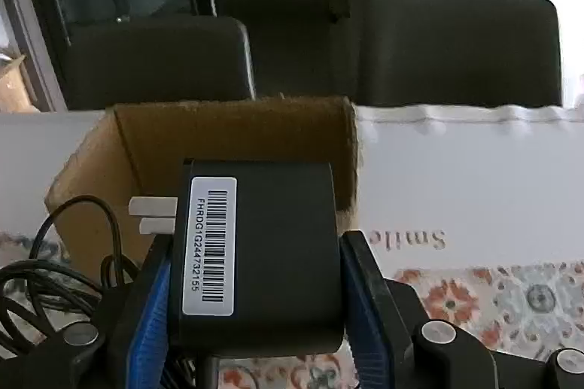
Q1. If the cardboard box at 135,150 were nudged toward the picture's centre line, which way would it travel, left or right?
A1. right

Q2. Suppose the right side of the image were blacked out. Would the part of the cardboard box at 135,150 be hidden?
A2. no

